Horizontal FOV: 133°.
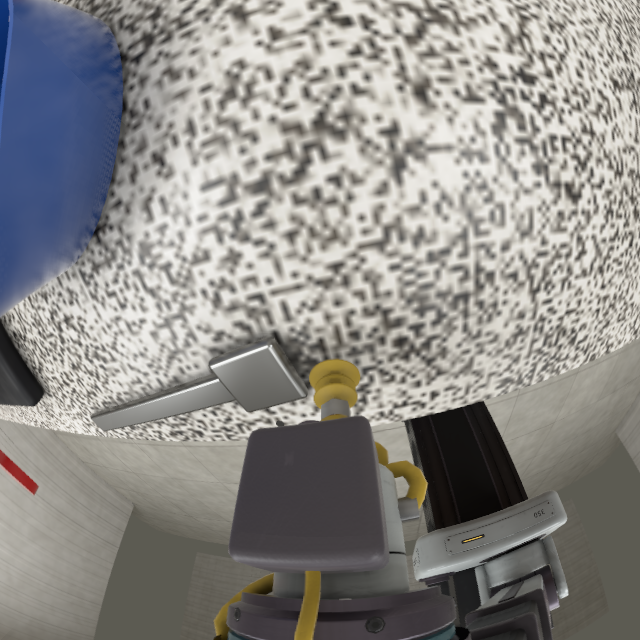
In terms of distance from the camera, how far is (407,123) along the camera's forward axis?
0.293 ft

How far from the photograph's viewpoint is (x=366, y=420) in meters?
0.062

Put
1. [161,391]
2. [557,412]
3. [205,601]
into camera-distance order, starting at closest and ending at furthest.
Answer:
[161,391]
[557,412]
[205,601]

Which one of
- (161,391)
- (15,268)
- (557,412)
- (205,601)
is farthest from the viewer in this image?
(205,601)

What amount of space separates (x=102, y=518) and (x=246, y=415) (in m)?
4.607

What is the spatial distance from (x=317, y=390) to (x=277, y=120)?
11.6 centimetres

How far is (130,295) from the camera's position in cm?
13.2

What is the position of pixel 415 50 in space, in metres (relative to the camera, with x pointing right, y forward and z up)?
(0.040, 0.071, 0.112)

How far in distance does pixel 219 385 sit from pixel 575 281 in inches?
9.11

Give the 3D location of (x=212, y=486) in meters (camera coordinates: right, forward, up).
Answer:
(-1.016, 2.147, -1.574)

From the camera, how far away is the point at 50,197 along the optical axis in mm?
62

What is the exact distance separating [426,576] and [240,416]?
60.5cm

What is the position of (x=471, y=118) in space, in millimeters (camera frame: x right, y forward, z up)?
(66, 84, 87)

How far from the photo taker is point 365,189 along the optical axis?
0.105 metres

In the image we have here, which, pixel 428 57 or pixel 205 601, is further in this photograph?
pixel 205 601

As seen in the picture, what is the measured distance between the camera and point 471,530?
36.7cm

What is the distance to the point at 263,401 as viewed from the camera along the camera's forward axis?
6.14 inches

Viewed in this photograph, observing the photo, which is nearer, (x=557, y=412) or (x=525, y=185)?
(x=525, y=185)

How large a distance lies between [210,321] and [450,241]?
0.127 meters

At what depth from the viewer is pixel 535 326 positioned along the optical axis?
0.450ft

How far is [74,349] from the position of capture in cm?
15.7

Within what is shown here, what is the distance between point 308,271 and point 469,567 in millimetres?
774

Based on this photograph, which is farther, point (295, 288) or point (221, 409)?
point (221, 409)
